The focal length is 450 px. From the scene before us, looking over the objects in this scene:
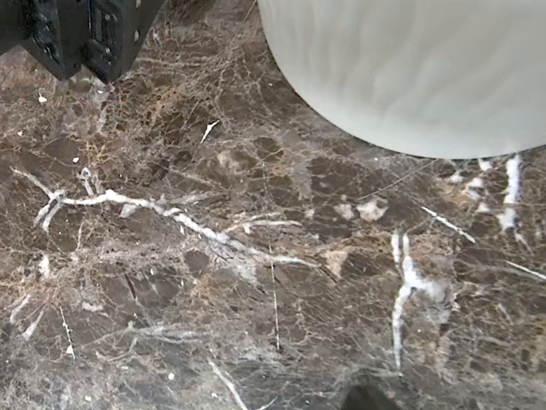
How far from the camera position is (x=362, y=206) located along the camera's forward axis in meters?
0.30

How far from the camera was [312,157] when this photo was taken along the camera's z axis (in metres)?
0.31

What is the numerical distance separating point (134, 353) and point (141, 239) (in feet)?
0.23

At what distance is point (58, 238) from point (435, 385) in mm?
245

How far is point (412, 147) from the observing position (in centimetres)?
29.2

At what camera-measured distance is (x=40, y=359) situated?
0.30 meters

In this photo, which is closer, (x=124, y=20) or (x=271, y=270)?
(x=124, y=20)

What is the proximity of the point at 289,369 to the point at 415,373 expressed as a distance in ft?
0.22

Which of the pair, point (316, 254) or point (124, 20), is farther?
point (316, 254)

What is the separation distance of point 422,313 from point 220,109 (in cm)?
16.4

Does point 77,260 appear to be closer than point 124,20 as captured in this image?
No

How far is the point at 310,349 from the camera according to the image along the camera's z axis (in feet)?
0.97

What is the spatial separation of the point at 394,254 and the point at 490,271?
0.05m

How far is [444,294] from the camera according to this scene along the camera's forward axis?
0.984 ft

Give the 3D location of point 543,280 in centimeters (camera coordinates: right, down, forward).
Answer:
(13.4, 3.5, 30.1)

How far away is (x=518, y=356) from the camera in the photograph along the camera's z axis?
298 mm

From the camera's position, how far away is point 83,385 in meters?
0.29

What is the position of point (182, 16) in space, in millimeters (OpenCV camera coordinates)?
(-65, -130, 315)

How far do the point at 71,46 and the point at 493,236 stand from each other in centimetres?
25.2

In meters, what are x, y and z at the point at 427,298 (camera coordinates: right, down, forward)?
(0.080, 0.047, 0.300)

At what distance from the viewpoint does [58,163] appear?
0.31 meters
